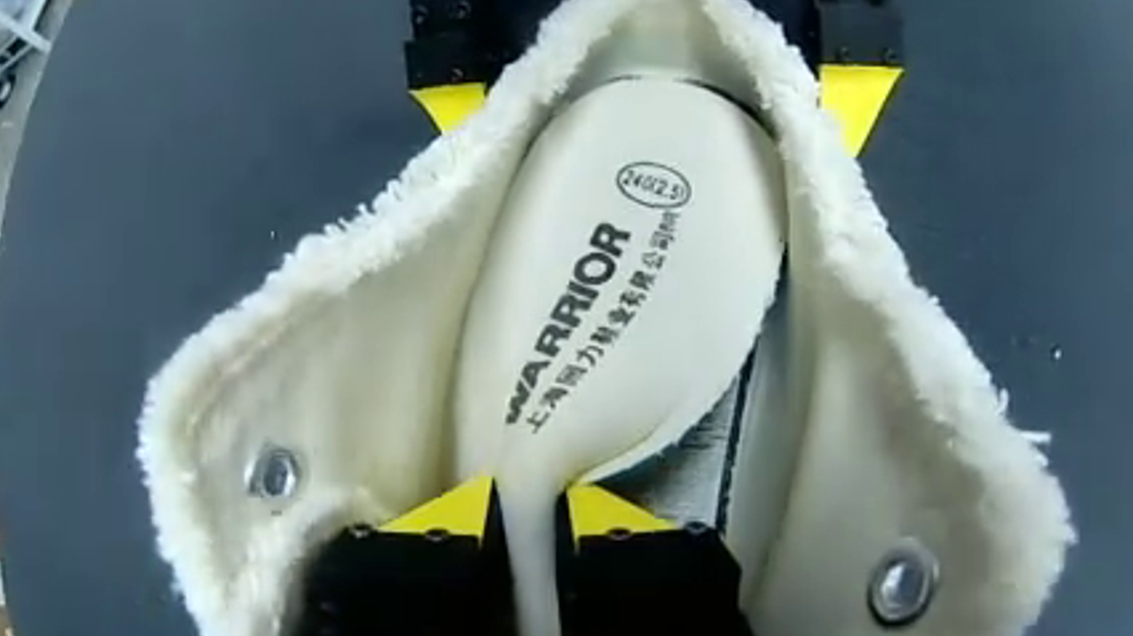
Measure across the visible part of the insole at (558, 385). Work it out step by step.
Physical size ≈ 4.6 cm
Opposite edges: (460, 342), (676, 438)
Size in pixels = √((676 - 460)² + (438 - 342)²) = 236 px
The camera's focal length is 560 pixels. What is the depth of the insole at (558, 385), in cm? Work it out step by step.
Distance = focal length × physical size / size in pixels = 560 × 4.6 / 236 = 10.9 cm
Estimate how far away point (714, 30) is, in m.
0.112
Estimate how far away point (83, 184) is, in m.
0.219
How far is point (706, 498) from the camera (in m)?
0.097
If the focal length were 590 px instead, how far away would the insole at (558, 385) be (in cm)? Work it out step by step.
Distance = focal length × physical size / size in pixels = 590 × 4.6 / 236 = 11.5 cm
